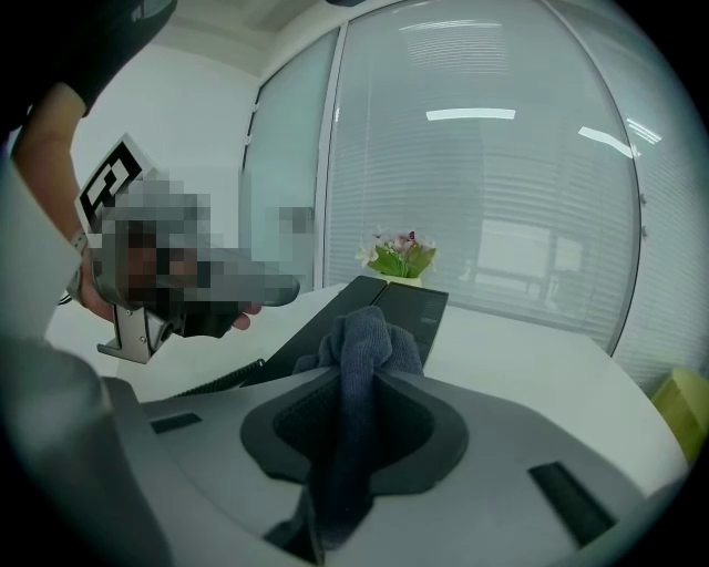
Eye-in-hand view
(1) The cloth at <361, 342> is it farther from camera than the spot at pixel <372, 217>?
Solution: no
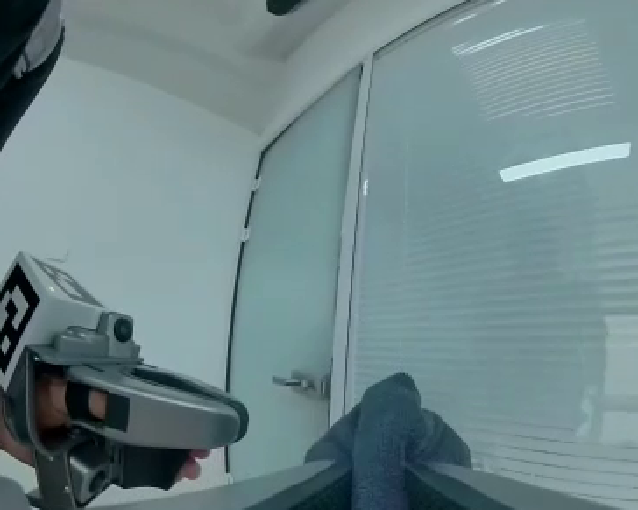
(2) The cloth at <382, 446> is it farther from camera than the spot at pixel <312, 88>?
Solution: no
